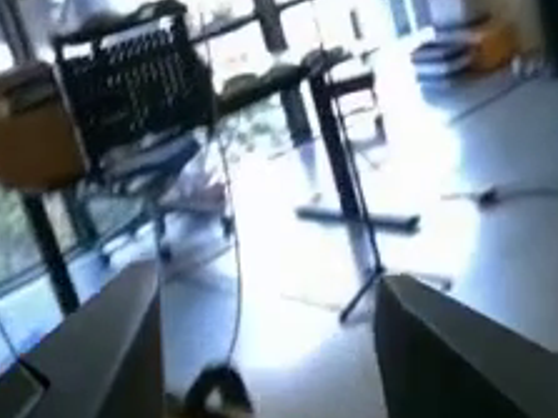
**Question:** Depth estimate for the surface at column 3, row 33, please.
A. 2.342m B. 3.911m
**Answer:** B

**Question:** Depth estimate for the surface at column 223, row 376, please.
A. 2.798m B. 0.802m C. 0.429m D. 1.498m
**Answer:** B

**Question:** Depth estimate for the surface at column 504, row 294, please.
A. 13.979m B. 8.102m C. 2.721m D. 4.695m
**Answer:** C

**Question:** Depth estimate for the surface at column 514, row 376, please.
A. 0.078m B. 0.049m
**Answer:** A

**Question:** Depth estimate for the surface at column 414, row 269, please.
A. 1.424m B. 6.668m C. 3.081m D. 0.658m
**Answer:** C

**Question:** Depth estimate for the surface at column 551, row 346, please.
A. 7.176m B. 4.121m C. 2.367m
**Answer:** C

